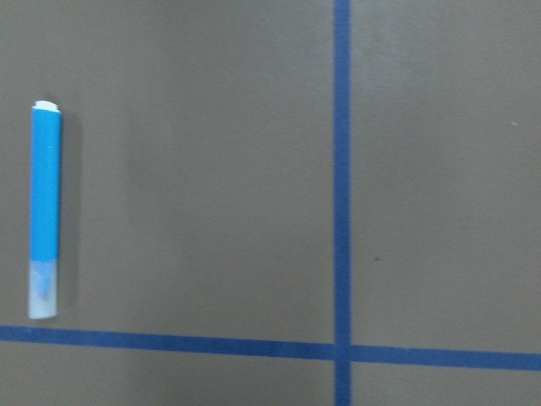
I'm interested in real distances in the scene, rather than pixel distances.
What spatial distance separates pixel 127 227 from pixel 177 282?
0.05 meters

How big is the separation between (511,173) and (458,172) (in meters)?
0.03

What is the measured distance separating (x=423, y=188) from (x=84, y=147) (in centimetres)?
22.3

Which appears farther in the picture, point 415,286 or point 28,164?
point 28,164

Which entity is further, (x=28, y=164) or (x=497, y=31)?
(x=28, y=164)

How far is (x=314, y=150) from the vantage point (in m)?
0.25

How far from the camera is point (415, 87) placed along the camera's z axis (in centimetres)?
24.5

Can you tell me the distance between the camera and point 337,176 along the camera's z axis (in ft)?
0.81

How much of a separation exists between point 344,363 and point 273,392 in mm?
49

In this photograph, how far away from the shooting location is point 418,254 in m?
0.24

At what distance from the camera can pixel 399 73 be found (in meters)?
0.25

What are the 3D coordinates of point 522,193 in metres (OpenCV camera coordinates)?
(0.153, -0.005, 0.237)

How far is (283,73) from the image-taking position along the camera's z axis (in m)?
0.25

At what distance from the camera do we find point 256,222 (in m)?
0.25

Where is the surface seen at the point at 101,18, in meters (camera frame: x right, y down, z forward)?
(-0.115, -0.125, 0.265)

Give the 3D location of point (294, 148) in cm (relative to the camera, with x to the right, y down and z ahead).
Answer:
(1.5, -3.4, 25.1)

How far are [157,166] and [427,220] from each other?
176 millimetres

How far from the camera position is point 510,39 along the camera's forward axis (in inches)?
9.56

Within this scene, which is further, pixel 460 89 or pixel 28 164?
pixel 28 164

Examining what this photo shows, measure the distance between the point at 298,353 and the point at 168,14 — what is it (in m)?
0.24

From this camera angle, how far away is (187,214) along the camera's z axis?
0.26 m
